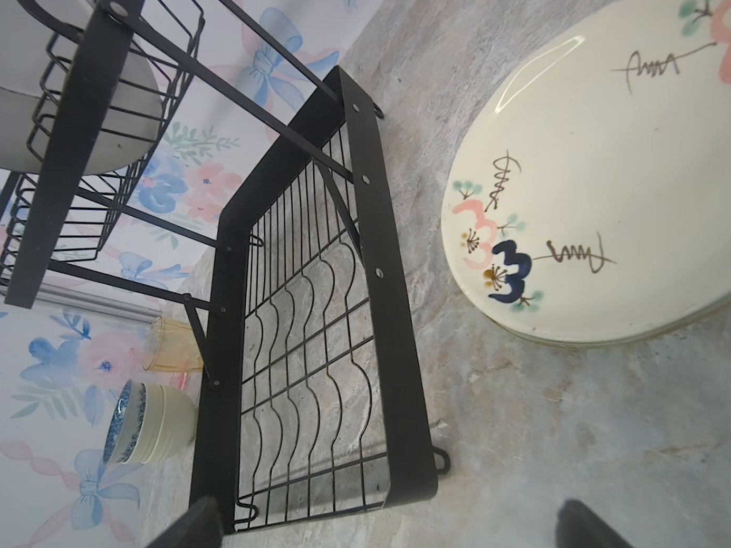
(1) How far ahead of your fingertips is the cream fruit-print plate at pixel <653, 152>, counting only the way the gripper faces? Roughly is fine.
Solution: 15 centimeters.
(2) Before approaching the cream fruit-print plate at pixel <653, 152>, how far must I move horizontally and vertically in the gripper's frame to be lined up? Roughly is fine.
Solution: Right: 15 centimeters; up: 8 centimeters.
